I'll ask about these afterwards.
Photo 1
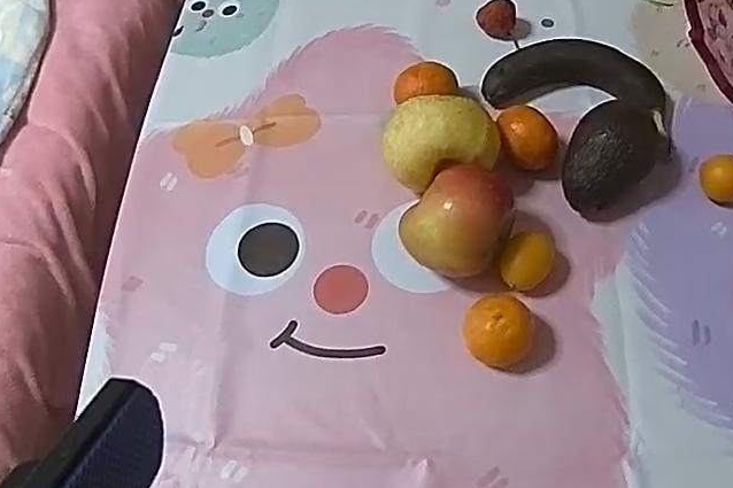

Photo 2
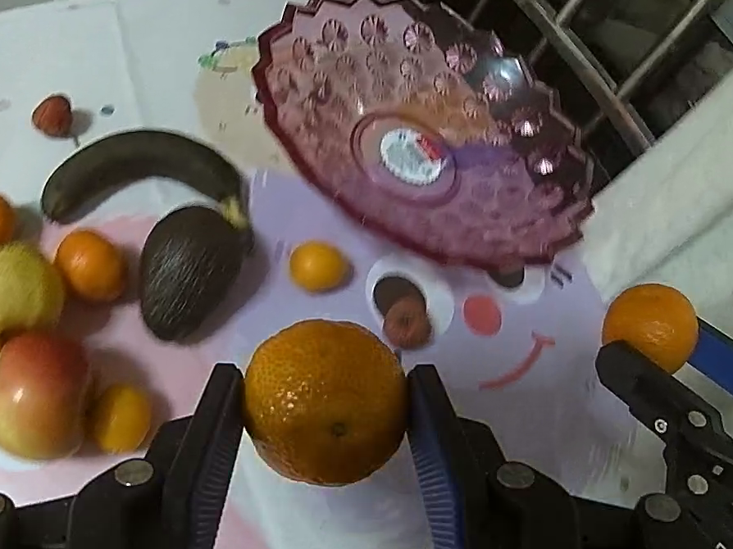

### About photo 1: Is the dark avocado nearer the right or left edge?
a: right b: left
a

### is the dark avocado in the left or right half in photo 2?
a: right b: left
b

